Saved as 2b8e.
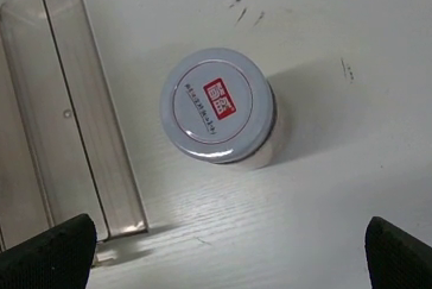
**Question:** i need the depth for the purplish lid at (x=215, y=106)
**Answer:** about 24.8 cm

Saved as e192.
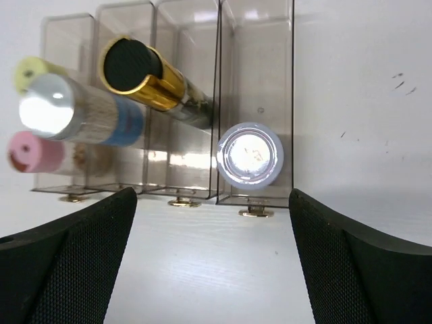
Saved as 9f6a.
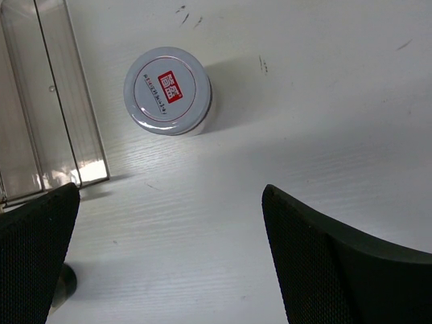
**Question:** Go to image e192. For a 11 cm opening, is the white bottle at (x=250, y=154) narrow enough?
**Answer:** yes

